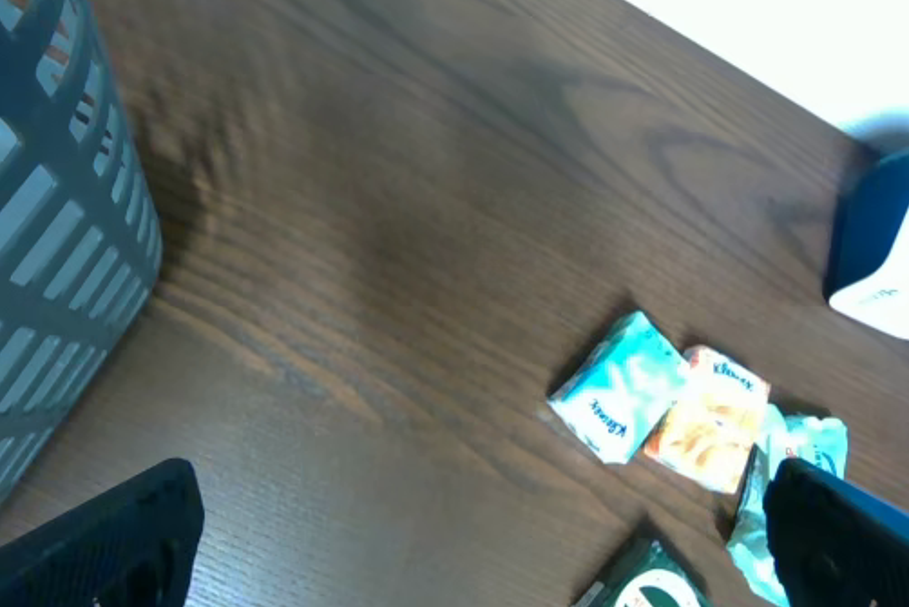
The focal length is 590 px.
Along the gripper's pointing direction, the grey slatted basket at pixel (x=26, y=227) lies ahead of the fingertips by 7.8 cm.
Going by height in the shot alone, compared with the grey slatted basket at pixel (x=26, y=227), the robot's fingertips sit lower.
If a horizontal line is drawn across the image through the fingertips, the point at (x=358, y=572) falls below it.
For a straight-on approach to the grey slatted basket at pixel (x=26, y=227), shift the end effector 12.2 cm to the left and 1.7 cm up.
